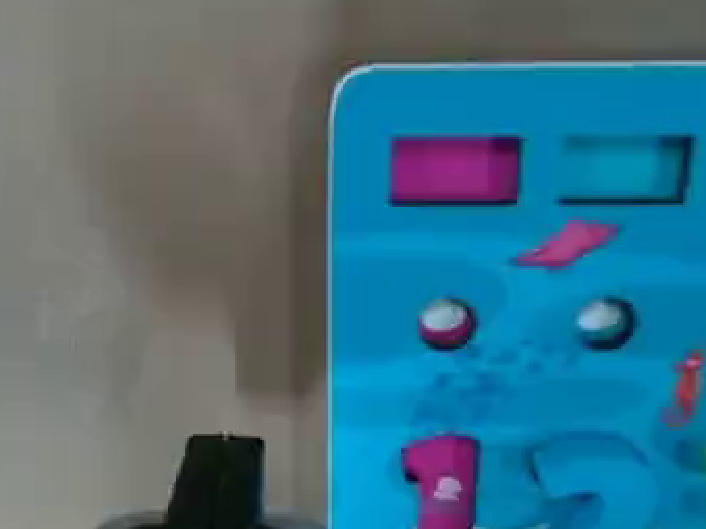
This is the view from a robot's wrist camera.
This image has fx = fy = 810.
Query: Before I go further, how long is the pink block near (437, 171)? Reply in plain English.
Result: In the real world, the longest dimension of the pink block near (437, 171) is about 0.024 m.
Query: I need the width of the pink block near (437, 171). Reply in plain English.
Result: Measured across, the pink block near (437, 171) comes to 0.013 m.
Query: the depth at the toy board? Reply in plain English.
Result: The range from the camera to the toy board is 0.165 m.
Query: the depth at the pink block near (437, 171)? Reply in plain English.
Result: The estimated depth of the pink block near (437, 171) from the camera is 0.159 m.
